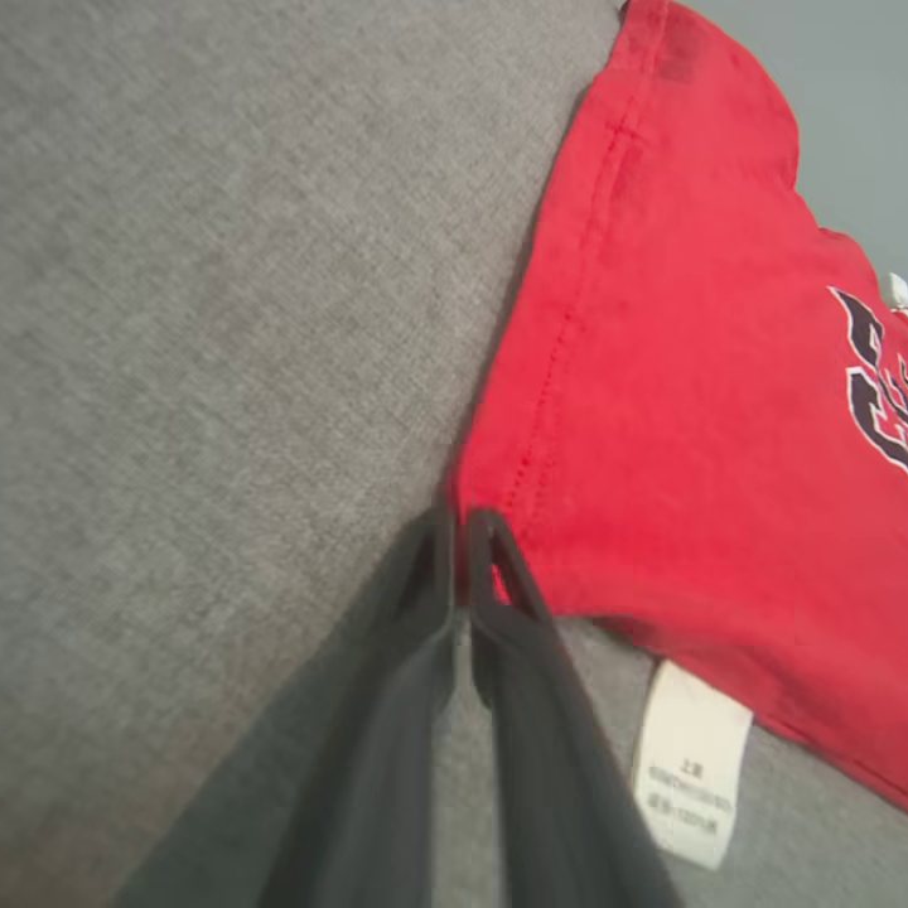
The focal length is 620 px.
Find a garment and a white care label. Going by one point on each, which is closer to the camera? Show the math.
Garment: at (743, 477), depth ≈ 15.3 cm
White care label: at (699, 723), depth ≈ 12.2 cm
Comparison: 12.2 < 15.3
Answer: white care label
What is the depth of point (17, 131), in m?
0.08
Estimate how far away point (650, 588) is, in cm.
12.0
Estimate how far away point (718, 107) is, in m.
0.23
